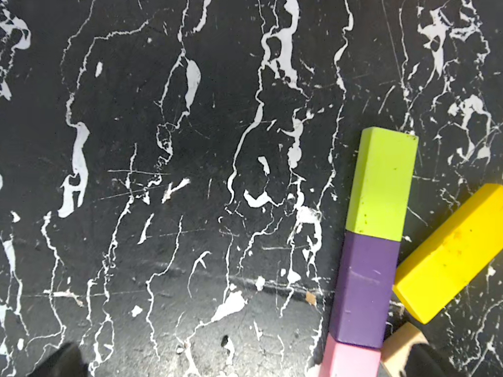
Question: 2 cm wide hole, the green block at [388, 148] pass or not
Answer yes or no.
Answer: No

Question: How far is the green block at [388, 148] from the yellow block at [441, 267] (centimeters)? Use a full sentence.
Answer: The estimated distance from the yellow block at [441, 267] to the green block at [388, 148] is 7.5 cm.

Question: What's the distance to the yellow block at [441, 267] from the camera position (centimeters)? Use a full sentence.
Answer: In this image, the depth of the yellow block at [441, 267] is roughly 20.0 cm.

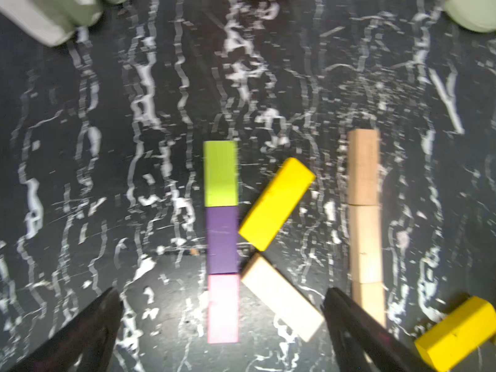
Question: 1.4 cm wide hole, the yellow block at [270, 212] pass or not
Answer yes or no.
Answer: No

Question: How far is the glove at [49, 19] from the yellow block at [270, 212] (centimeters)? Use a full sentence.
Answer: The estimated distance from the yellow block at [270, 212] to the glove at [49, 19] is 27.4 cm.

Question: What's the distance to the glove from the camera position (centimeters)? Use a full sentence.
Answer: In this image, the depth of the glove is roughly 19.8 cm.

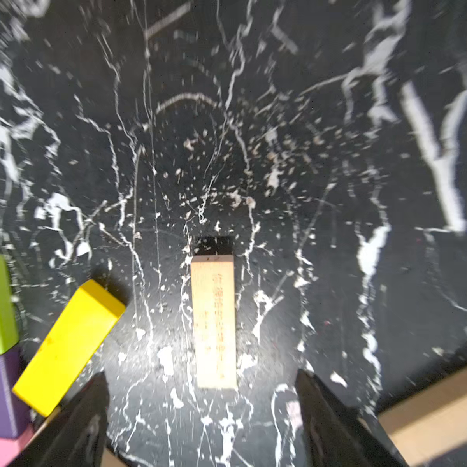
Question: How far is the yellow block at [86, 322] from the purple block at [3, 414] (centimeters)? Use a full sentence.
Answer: The estimated distance from the purple block at [3, 414] to the yellow block at [86, 322] is 9.3 cm.

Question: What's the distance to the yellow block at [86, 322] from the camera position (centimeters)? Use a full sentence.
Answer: In this image, the depth of the yellow block at [86, 322] is roughly 15.4 cm.

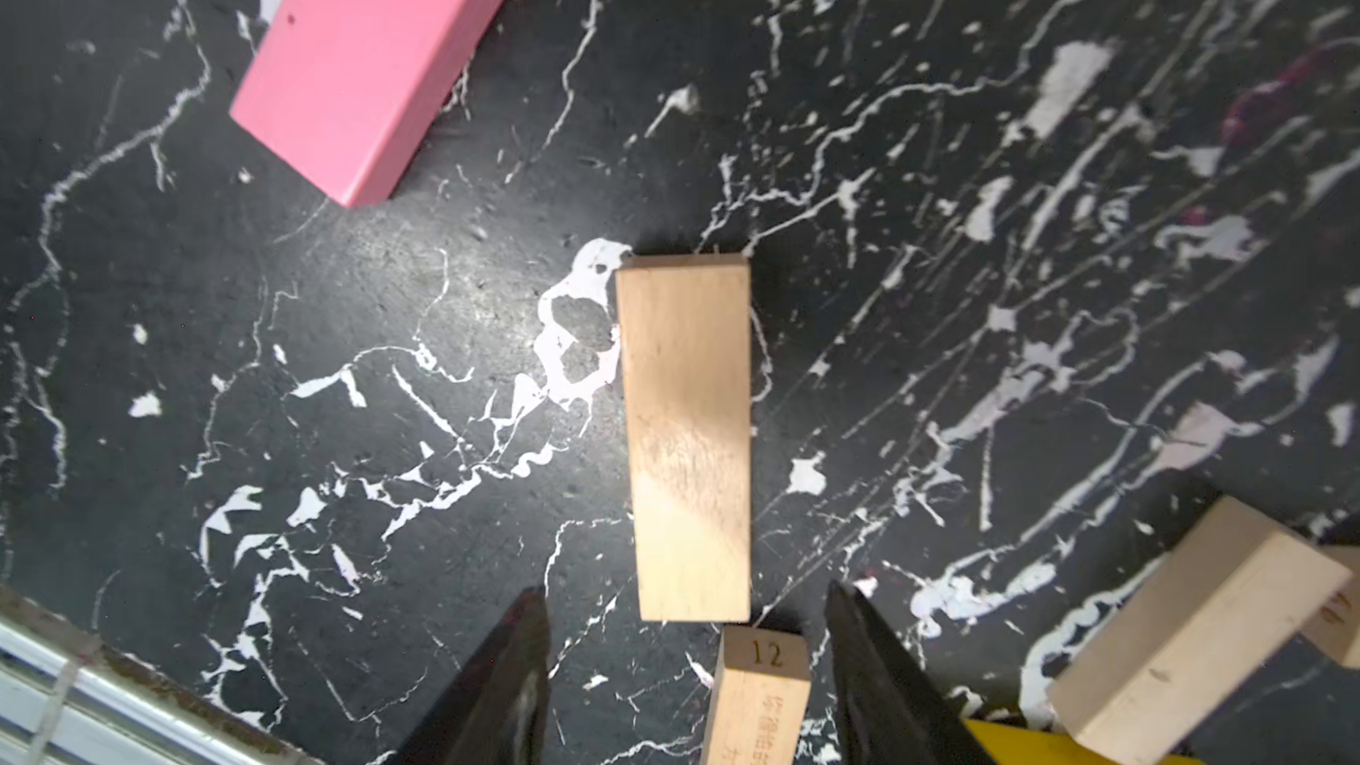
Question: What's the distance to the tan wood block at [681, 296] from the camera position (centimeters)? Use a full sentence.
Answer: In this image, the depth of the tan wood block at [681, 296] is roughly 11.3 cm.

